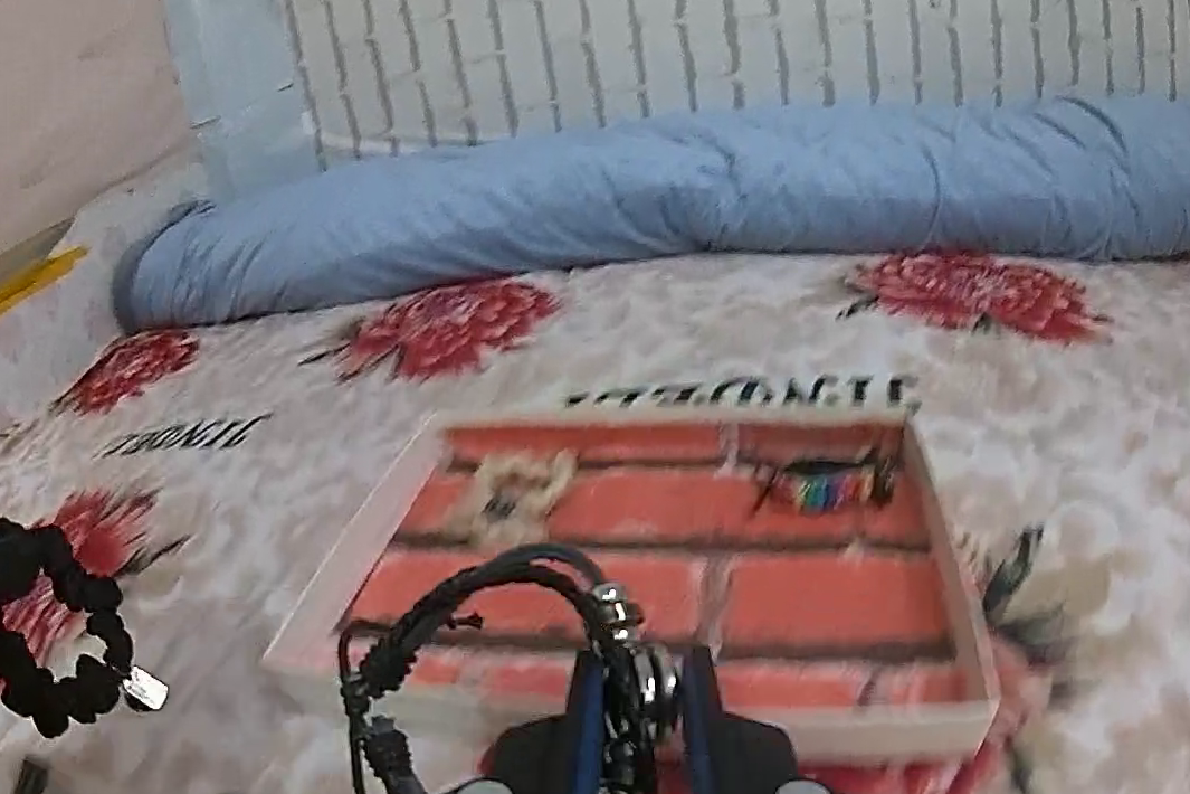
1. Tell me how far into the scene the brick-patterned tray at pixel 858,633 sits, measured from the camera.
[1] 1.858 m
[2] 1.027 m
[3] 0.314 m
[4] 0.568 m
3
